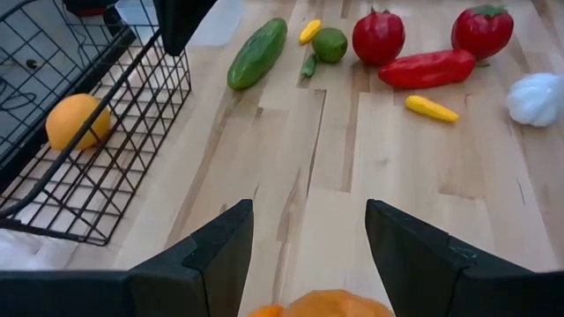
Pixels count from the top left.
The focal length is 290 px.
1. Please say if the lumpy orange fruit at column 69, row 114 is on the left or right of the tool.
left
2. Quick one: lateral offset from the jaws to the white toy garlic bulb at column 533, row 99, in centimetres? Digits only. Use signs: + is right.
26.0
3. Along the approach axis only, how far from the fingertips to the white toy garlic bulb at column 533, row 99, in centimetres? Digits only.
21.6
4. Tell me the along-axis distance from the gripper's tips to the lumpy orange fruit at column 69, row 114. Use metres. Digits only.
0.231
